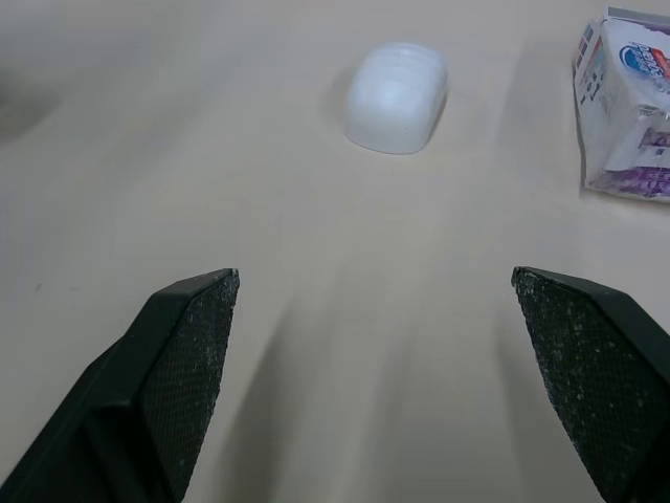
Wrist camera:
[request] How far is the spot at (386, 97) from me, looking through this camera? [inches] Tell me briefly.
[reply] The z-distance from the camera to the spot at (386, 97) is 7.4 in.
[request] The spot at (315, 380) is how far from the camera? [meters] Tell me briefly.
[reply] The camera sees the spot at (315, 380) at a depth of 0.127 m.
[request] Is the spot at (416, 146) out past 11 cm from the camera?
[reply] yes
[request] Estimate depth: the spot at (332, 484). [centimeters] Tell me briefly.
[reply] Looking through the camera, the spot at (332, 484) is about 11.0 cm away.
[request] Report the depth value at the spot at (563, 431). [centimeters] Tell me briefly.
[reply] Measured from the camera, the spot at (563, 431) is 10.3 cm away.
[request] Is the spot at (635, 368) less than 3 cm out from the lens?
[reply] no
